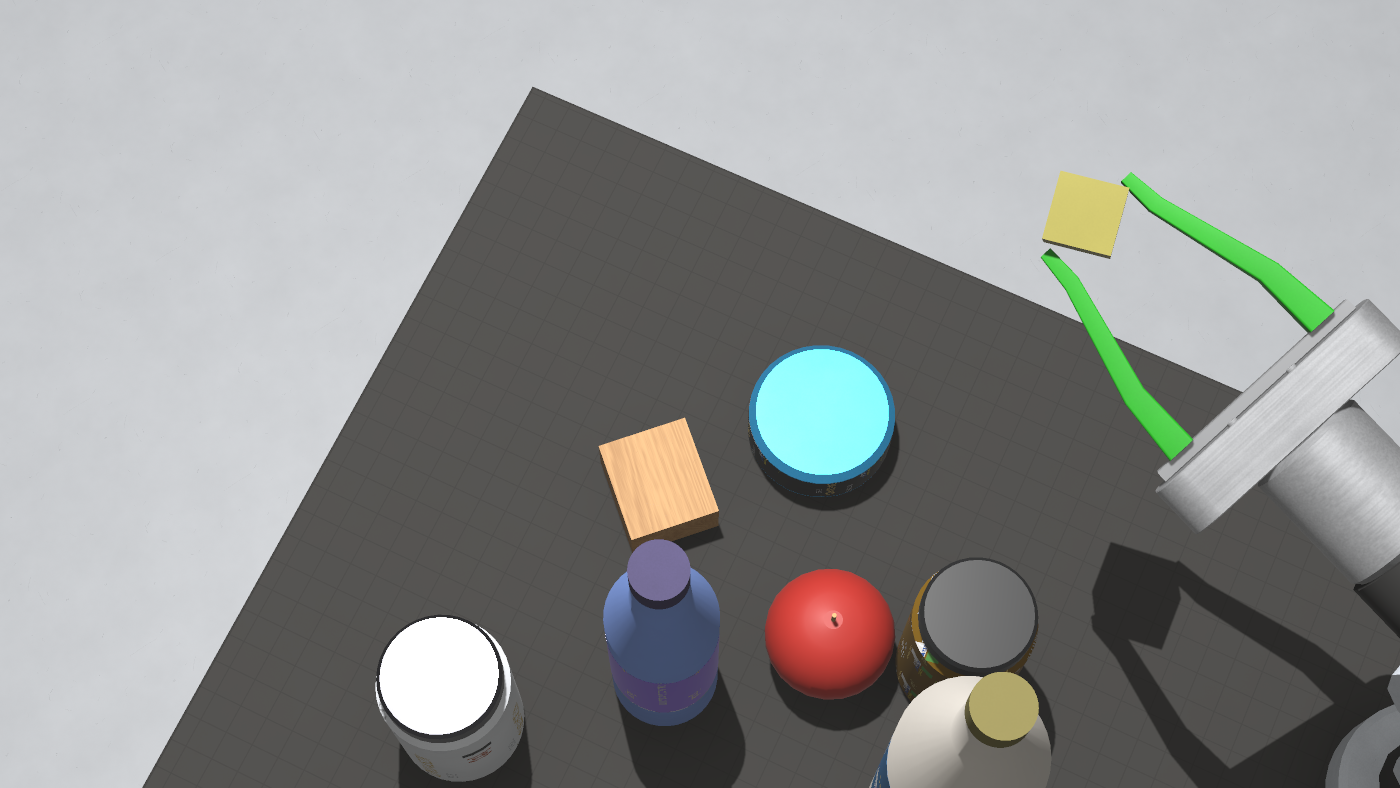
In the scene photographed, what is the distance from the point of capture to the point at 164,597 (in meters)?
2.158

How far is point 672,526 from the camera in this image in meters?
1.253

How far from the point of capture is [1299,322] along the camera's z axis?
96.4 cm

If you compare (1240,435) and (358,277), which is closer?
(1240,435)

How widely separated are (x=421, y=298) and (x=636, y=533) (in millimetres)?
207

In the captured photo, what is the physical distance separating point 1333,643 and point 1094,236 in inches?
16.20

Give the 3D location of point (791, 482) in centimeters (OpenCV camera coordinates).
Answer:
(5.3, 5.1, 127.2)

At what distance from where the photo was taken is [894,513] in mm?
1288

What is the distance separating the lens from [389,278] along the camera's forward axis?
89.41 inches

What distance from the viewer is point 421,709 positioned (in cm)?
112.6

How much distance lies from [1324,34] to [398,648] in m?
1.572

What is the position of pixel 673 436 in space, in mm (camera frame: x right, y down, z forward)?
(-15, 25, 1271)

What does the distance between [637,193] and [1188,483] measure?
1.637 feet

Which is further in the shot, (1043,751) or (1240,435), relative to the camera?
(1043,751)

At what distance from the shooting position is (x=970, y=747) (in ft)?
3.210

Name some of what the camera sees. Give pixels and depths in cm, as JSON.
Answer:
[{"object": "jar", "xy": [967, 625], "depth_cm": 113.7}, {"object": "block", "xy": [1085, 214], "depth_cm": 96.6}]

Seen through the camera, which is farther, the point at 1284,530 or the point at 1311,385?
the point at 1284,530

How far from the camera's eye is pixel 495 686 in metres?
1.130
